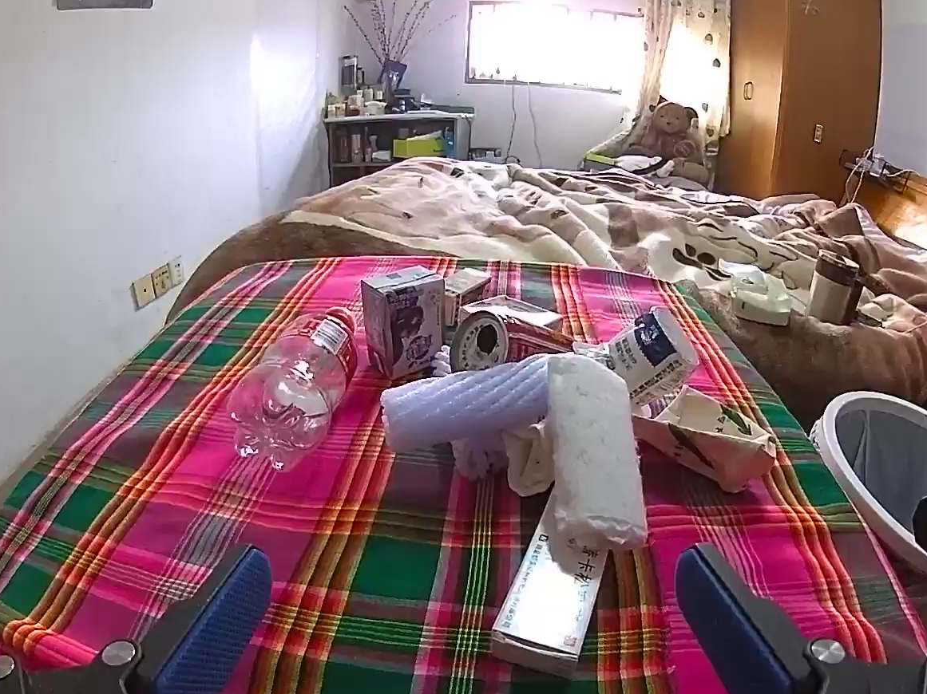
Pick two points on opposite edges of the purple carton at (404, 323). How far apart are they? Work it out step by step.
Actual span ≈ 5.6 cm
Edges: (365, 327), (442, 321)
Span in the image = √((442 − 365)² + (327 − 321)²) = 77 px
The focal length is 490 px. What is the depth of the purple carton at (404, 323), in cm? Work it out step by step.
Depth = focal length × actual span / span in the image = 490 × 5.6 / 77 = 35.6 cm
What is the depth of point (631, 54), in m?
2.11
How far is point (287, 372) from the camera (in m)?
0.27
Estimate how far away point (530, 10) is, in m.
2.05
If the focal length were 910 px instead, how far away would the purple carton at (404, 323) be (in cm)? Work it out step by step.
Depth = focal length × actual span / span in the image = 910 × 5.6 / 77 = 66.2 cm
